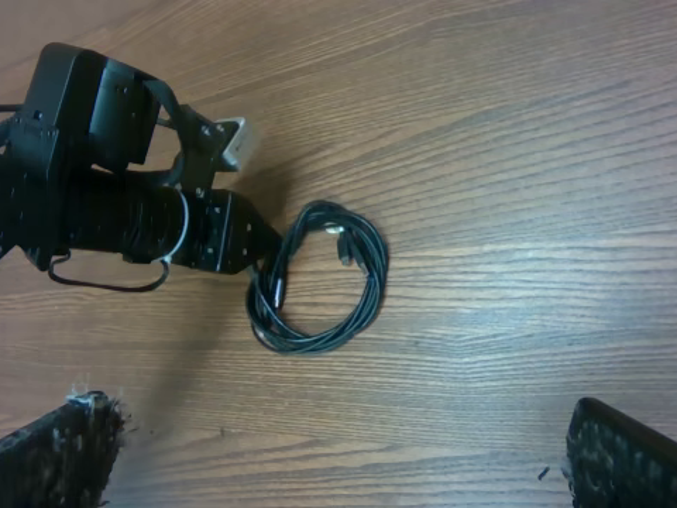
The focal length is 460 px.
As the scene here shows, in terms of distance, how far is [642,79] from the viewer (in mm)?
344

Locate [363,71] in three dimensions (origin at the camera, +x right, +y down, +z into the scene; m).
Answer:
(0.025, -0.183, 0.456)

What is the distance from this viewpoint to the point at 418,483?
14.70 inches

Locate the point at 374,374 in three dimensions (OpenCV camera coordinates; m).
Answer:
(0.032, 0.106, 0.404)

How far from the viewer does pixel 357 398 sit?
1.336 feet

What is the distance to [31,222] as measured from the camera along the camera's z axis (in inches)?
10.41

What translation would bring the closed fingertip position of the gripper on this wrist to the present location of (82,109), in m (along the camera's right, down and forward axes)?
(-0.156, -0.121, 0.181)

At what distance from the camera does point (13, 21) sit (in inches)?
26.06

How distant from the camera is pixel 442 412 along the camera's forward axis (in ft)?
1.224

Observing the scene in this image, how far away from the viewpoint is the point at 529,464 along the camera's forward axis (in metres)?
0.339

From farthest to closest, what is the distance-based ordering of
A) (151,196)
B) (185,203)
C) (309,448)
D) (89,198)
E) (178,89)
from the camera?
(178,89) > (309,448) > (185,203) > (151,196) > (89,198)

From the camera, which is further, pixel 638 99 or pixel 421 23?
pixel 421 23

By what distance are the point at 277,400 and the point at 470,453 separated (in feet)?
0.604

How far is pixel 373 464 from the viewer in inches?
15.42

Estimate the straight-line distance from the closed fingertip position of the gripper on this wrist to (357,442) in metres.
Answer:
0.333

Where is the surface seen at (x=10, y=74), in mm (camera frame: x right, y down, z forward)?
(-534, -293, 752)

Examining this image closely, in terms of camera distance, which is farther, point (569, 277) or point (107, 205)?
point (569, 277)

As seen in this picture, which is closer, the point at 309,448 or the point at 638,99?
the point at 638,99

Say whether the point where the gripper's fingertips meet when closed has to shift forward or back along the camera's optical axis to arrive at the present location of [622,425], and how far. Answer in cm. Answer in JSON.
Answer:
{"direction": "back", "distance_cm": 1.8}

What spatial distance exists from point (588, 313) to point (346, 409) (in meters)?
0.217

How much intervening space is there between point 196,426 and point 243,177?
26.8cm

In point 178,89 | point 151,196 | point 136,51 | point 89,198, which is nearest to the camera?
point 89,198

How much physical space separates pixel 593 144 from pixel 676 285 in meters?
0.121

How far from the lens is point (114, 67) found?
28.2 centimetres

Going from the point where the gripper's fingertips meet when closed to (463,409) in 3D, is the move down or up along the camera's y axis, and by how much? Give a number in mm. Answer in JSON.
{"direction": "down", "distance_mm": 91}

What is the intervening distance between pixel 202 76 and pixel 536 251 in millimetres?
433

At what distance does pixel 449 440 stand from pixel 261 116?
14.74 inches
